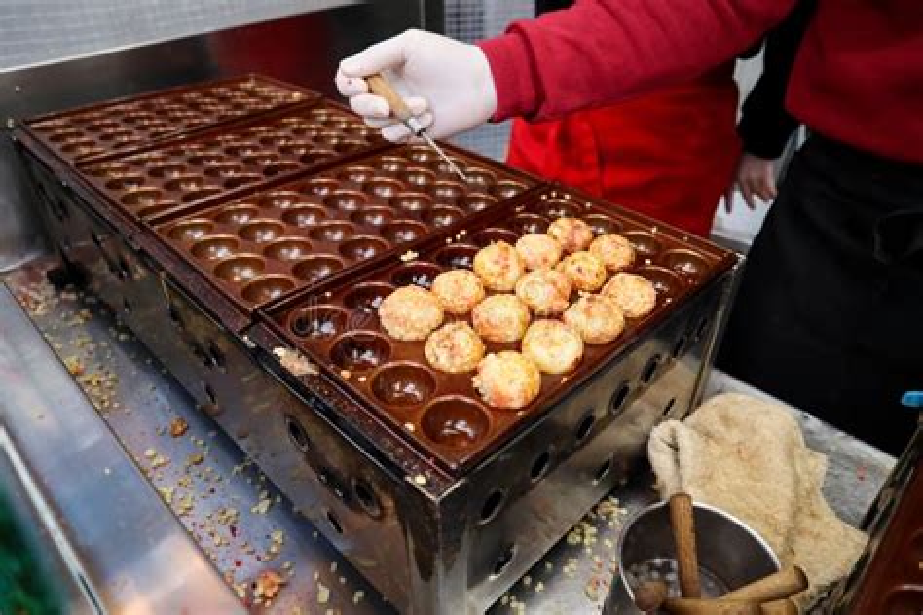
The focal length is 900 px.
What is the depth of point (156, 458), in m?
0.700
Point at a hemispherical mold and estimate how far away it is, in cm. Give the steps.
Location: (454, 421)
Edges: (421, 419), (489, 423)
Apparent span = sqrt((489 - 421)^2 + (423 - 419)^2) = 68 px
Actual span ≈ 4.3 cm
Distance = focal length * actual span / apparent span = 900 * 4.3 / 68 = 56.9 cm
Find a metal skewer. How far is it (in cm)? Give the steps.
Location: (407, 117)
Edges: (370, 76), (466, 181)
Apparent span = sqrt((466 - 370)^2 + (181 - 76)^2) = 142 px
Actual span ≈ 11.2 cm
Distance = focal length * actual span / apparent span = 900 * 11.2 / 142 = 71.0 cm
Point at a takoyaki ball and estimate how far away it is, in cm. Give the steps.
Location: (507, 380)
Edges: (476, 376), (540, 386)
Apparent span = sqrt((540 - 476)^2 + (386 - 376)^2) = 65 px
Actual span ≈ 4.1 cm
Distance = focal length * actual span / apparent span = 900 * 4.1 / 65 = 56.8 cm
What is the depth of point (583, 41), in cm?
69.5
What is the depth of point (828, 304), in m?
0.850
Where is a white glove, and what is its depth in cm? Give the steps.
Location: (421, 84)
Edges: (337, 76), (495, 90)
Apparent span = sqrt((495 - 337)^2 + (90 - 76)^2) = 159 px
Actual span ≈ 12.8 cm
Distance = focal length * actual span / apparent span = 900 * 12.8 / 159 = 72.5 cm
